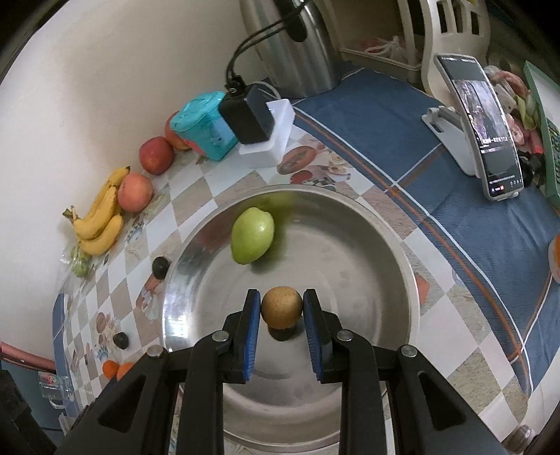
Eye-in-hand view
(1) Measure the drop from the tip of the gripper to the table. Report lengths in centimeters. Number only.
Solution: 5.6
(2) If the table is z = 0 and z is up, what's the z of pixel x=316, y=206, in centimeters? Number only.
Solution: 2.1
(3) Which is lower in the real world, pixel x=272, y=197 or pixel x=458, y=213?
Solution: pixel x=458, y=213
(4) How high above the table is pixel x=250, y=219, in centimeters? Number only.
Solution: 3.4
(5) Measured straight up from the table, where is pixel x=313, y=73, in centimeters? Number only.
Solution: 3.5
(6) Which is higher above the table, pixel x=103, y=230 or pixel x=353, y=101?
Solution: pixel x=103, y=230
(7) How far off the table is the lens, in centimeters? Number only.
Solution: 18.1
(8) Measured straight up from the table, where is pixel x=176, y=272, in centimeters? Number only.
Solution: 2.8
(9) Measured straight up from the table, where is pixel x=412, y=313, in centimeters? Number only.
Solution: 3.2
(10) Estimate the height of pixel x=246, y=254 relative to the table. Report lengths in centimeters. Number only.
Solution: 2.3
